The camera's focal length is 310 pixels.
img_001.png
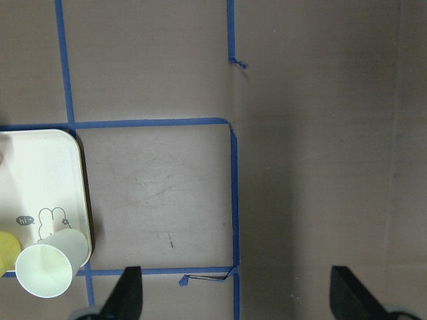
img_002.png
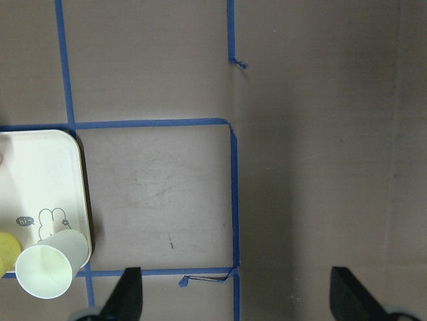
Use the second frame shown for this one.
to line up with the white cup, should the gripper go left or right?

left

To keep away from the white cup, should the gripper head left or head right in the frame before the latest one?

right

